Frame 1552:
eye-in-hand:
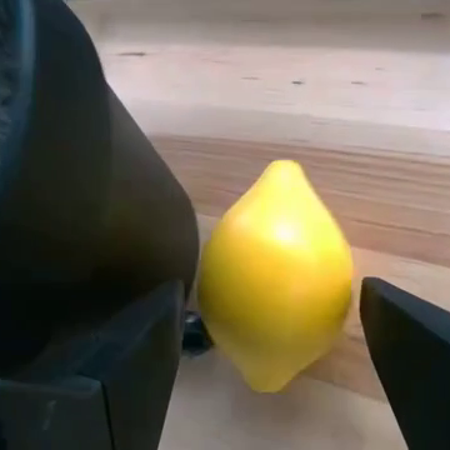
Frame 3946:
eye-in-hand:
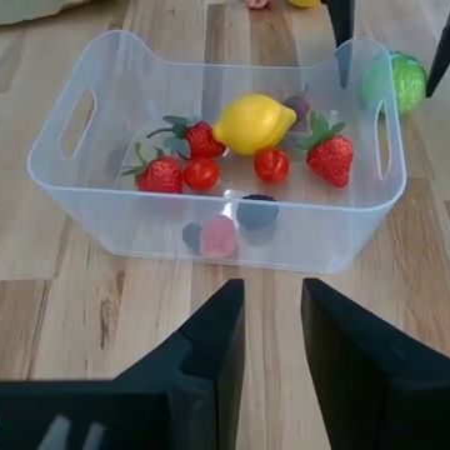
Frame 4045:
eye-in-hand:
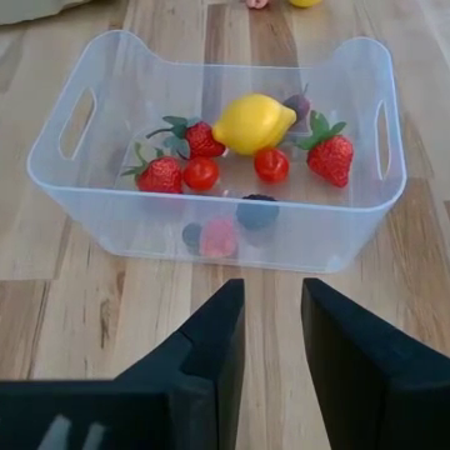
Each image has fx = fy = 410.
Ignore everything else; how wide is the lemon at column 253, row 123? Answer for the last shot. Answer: 45 mm
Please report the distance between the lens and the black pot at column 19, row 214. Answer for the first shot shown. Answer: 65 mm
